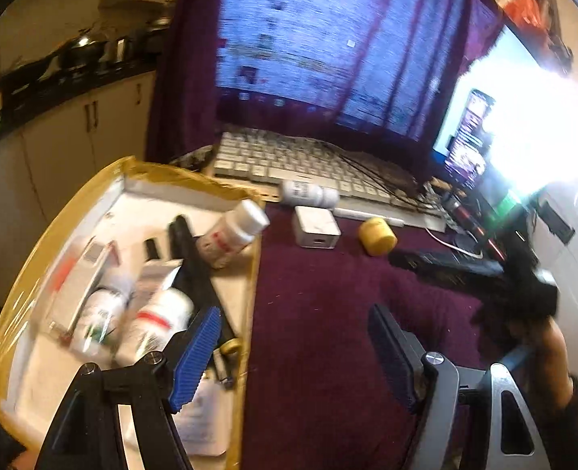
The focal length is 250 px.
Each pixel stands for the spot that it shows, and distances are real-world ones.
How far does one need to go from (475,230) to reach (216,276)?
48.8 centimetres

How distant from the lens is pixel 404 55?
0.285 m

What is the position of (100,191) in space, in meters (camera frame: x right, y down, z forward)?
(-0.201, -0.048, 0.206)

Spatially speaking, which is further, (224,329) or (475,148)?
(475,148)

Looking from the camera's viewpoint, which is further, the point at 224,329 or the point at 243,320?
the point at 243,320

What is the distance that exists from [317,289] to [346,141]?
0.294 metres

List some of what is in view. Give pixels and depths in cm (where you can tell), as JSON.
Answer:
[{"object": "red label", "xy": [221, 241], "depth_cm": 20.0}, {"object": "yellow-edged box", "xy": [250, 293]}]

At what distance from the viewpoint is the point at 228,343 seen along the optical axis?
0.476 ft

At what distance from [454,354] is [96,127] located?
132.9 centimetres

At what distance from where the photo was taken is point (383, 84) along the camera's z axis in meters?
0.328

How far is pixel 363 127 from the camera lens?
1.301ft

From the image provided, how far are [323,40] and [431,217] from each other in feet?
1.191

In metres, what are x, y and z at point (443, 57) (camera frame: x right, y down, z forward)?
(0.257, -0.300, 0.272)

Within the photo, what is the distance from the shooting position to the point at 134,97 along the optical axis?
0.965m

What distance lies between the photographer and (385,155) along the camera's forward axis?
438mm

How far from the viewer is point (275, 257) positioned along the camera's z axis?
0.256 meters

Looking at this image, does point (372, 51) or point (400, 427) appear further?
point (372, 51)

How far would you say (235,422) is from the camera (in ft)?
0.345
